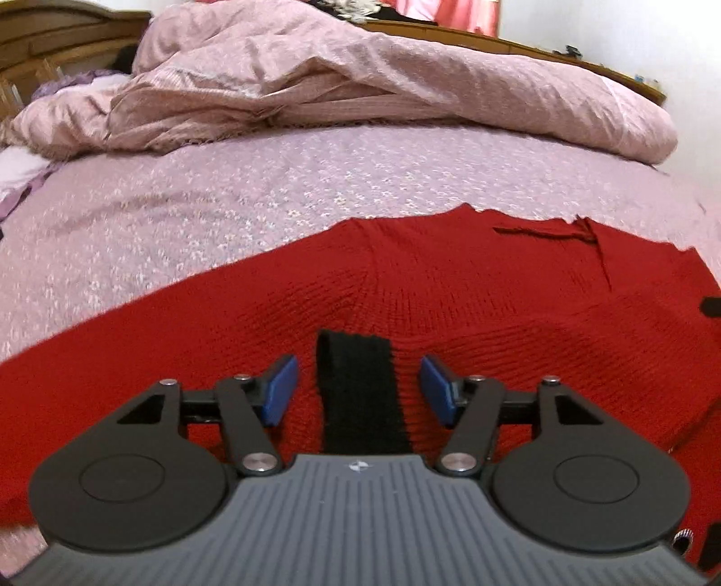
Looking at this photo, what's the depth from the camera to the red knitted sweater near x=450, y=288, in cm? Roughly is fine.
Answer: 21 cm.
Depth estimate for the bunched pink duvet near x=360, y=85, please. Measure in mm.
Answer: Roughly 492 mm from the viewpoint.
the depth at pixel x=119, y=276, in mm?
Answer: 218 mm or so.
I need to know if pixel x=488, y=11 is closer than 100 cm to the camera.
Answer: no
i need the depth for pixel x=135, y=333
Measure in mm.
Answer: Its depth is about 163 mm.
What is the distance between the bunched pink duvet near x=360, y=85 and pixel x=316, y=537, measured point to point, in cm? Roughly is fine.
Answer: It comes to 58 cm.
